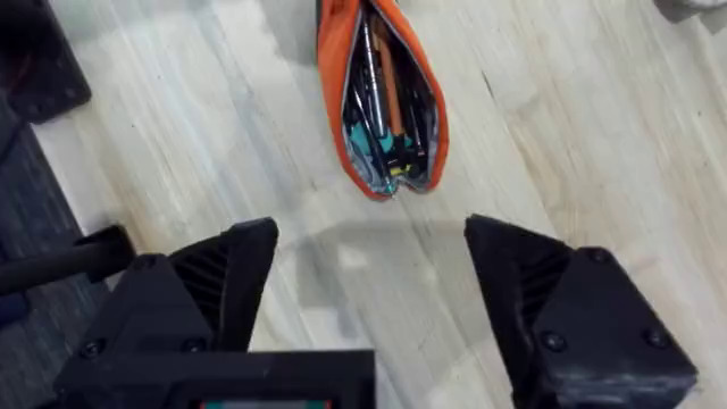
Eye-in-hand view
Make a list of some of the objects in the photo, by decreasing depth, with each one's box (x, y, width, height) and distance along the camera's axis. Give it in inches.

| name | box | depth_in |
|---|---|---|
| orange pencil case | [317, 0, 132, 200] | 15.8 |
| silver pen | [361, 6, 25, 133] | 15.6 |

